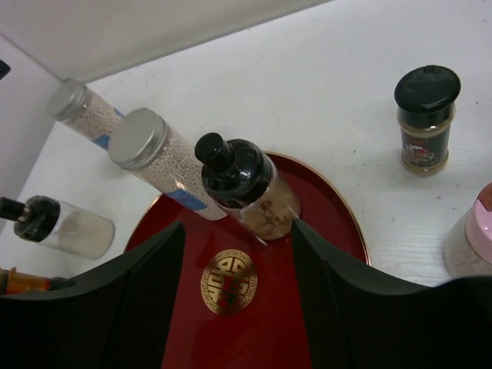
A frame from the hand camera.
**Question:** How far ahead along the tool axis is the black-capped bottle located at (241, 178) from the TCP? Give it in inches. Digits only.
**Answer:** 3.1

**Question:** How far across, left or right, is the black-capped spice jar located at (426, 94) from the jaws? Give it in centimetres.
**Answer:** right: 13.1

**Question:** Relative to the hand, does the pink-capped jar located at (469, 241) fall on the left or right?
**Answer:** right

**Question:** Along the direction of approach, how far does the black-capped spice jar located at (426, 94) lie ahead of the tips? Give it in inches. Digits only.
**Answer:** 4.1

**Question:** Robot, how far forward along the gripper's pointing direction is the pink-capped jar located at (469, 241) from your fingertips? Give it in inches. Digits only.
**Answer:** 0.5

